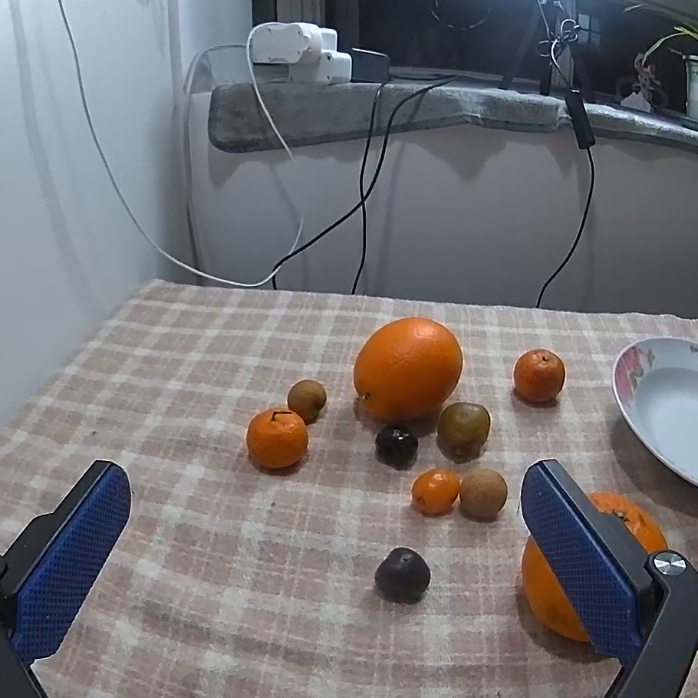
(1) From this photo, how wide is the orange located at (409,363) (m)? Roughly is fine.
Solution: About 0.07 m, judging by the image.
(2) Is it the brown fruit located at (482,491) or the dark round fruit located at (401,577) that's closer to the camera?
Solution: The dark round fruit is in front.
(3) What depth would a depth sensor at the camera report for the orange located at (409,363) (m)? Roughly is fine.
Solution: About 0.28 m.
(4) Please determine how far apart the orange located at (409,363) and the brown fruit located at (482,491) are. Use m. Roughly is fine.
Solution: approx 0.09 m
